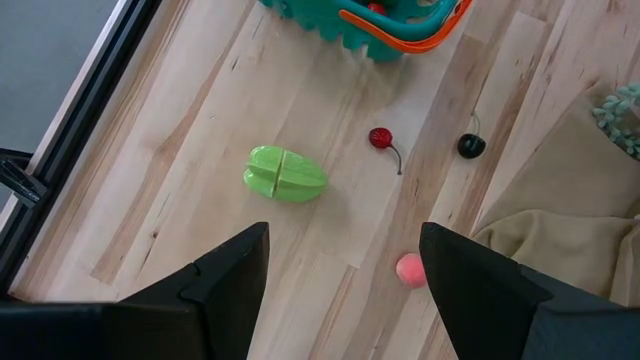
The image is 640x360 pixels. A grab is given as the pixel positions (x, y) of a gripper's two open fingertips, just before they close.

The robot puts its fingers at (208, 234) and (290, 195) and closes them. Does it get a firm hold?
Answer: No

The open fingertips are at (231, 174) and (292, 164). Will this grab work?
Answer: No

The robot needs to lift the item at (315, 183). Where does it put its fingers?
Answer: [[275, 210], [300, 147]]

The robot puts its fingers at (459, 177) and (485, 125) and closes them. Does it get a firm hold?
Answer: Yes

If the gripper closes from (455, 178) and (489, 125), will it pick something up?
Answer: Yes

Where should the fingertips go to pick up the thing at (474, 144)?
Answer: [[456, 127], [477, 168]]

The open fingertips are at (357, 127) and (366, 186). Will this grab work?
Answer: No

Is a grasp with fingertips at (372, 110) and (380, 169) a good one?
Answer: Yes

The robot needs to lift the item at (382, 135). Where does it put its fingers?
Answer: [[379, 121], [380, 156]]

